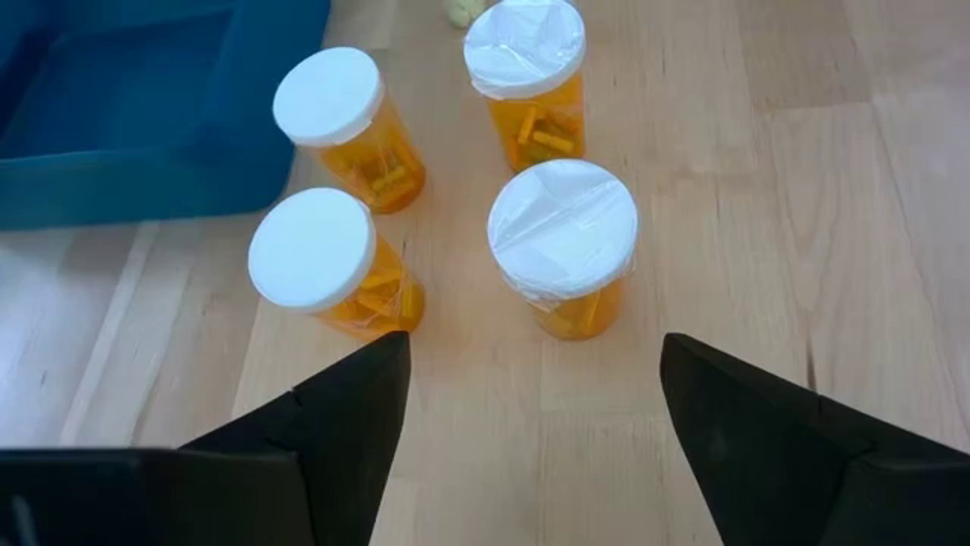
If I poke the dark blue tray at [85, 55] on its left side, will it slide toward the centre of the photo?
Yes.
From the camera's view, if the gripper moved a little leftward, would the space between it and the white cap at [314, 240] get smaller or larger?
Smaller.
